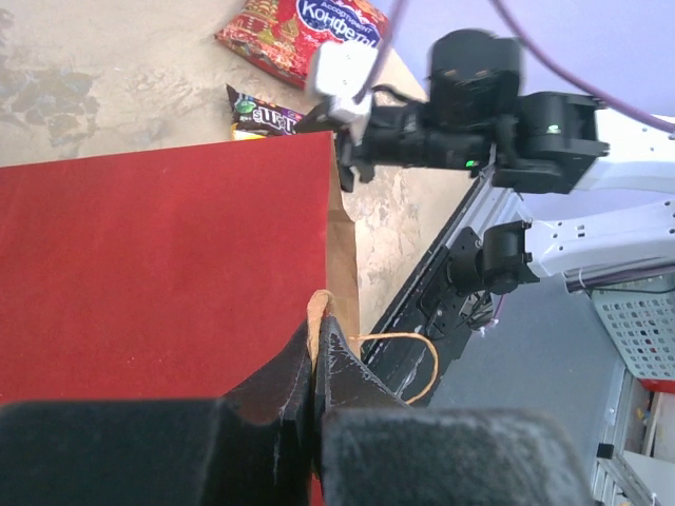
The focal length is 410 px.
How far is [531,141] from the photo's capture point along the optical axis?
12.91 inches

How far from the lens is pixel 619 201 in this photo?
0.73 metres

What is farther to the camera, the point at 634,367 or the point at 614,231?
the point at 634,367

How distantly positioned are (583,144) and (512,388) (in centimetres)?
47.8

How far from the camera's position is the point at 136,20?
1.544 feet

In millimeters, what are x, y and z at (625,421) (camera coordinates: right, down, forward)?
(599, 348, 858)

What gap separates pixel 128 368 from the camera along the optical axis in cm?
18.9

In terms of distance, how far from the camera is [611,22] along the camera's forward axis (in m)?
0.58

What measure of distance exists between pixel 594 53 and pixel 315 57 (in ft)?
1.75

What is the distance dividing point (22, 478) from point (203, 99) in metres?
0.53

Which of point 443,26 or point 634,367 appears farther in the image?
point 634,367

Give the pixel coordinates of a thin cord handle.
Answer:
[420, 353]

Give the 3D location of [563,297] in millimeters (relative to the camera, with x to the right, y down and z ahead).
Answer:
(456, 85, 840)

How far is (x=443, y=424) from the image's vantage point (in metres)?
0.03

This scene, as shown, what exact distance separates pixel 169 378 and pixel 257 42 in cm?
46.9

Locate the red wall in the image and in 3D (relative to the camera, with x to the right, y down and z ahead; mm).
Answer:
(158, 274), at (-94, 9, 209)

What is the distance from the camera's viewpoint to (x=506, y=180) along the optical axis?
1.164ft

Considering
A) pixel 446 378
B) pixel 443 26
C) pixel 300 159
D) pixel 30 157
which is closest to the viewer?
pixel 300 159

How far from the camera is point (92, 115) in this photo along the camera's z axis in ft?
1.37
